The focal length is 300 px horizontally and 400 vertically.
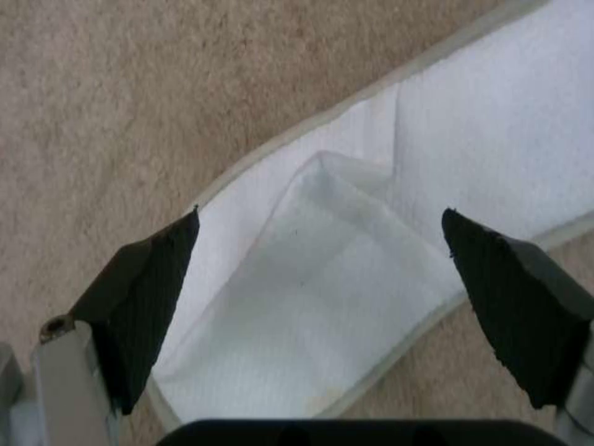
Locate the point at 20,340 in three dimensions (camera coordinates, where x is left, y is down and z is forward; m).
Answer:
(0.171, 0.054, 0.181)

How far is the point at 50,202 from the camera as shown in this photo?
179 millimetres

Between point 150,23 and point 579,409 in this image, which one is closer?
point 579,409

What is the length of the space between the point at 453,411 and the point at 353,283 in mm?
66

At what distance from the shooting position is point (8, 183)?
0.185m

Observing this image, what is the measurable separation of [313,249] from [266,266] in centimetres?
2.6

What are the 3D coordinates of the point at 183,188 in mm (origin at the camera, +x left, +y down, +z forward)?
(64, -14, 165)

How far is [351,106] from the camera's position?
0.495 ft

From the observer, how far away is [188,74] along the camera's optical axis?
166 mm

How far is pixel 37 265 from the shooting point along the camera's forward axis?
0.180 metres

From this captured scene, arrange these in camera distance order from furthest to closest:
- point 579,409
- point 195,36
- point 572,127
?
point 195,36, point 572,127, point 579,409

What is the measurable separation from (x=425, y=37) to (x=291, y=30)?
6.8 centimetres

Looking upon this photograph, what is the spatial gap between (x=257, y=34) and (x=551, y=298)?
15.2 cm

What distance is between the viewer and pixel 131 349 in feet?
0.251

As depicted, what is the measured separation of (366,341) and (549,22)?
0.139 m

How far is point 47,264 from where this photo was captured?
179mm

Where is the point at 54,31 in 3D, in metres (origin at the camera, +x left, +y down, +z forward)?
(0.150, -0.088, 0.181)

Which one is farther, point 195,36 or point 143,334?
point 195,36

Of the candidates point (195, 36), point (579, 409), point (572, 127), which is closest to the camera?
point (579, 409)

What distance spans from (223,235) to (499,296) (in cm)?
12.4

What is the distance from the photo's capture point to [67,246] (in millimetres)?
177

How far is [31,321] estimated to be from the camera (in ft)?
0.591
